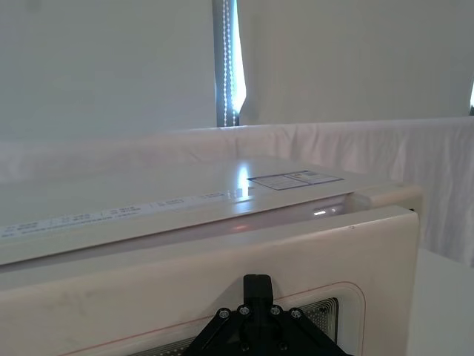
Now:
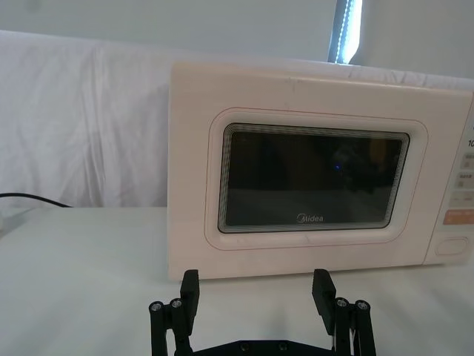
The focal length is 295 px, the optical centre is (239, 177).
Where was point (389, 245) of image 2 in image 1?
out of view
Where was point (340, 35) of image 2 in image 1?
[224, 86]
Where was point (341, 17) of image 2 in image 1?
[222, 66]
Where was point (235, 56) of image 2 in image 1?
[81, 143]
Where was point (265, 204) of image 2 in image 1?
out of view
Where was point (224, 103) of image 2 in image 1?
out of view
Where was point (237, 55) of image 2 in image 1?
[84, 142]
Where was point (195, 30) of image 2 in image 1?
[40, 101]
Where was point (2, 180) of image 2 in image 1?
out of view
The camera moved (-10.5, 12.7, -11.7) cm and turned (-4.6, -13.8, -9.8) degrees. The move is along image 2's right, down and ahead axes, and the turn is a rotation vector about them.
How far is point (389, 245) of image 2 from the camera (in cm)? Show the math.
Same point in image 1: out of view, so can't triangulate
Depth by eye ≈ 39.9 cm
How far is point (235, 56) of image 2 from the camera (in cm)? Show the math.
Same point in image 1: (81, 143)
Lens distortion: small
Corrected for the turn = (81, 143) rotated by (4.6, 13.8, 9.8) degrees = (171, 104)
Disparity in x = 171 − 235 = -64 px
Pixels from centre = 171 − 239 = -68 px
Depth = (focal length × move right − pixels from centre × move ahead) / disparity = (295 × (-10.5) − (-68) × (-11.7)) / (-64) = (-3097.5 − 795.6) / (-64) = -3893.1 / (-64) = 60.8 cm
